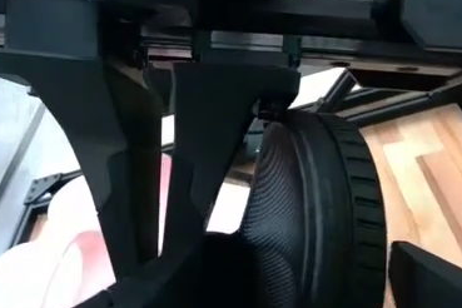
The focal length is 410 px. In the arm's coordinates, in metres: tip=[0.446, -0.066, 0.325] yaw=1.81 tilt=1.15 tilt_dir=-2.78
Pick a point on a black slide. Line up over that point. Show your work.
Black slide: at (315, 244)
Going straight down, the gripper lands at: (303, 262)
Gap right in the image ≈ 0.005 m
Gap up in the image ≈ 0.000 m
Image right, in the arm's axes = (cos(yaw), sin(yaw)) = (cos(1.81), sin(1.81)) = (-0.237, 0.972)
Image up, in the arm's axes = (-sin(yaw), cos(yaw)) = (-0.972, -0.237)
Move = gap right * image right + gap up * image up = 0.005 * (-0.237, 0.972) + 0.000 * (-0.972, -0.237) = (-0.001, 0.005) m
Target = tip + move = (0.446, -0.066) + (-0.001, 0.005) = (0.445, -0.061) m
Distance to move = sqrt((-0.001)^2 + 0.005^2) = 0.005 m
Lined up before moving (within 0.02 m)? 0.005 < 0.02, so yes
